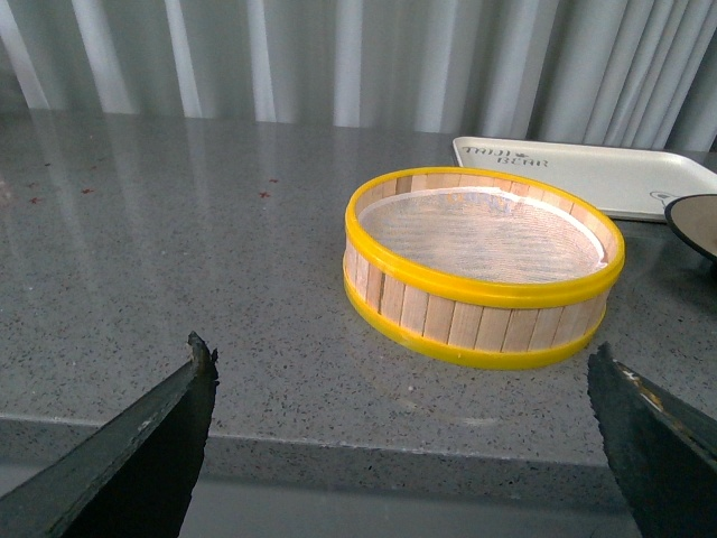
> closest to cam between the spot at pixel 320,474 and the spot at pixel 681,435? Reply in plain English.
The spot at pixel 681,435 is nearer.
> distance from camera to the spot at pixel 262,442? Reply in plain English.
The spot at pixel 262,442 sits about 25 centimetres away.
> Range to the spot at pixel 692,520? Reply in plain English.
Close to 7 centimetres.
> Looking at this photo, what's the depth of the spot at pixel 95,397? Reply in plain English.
Looks like 27 centimetres.
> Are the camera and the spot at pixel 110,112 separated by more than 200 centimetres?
No.
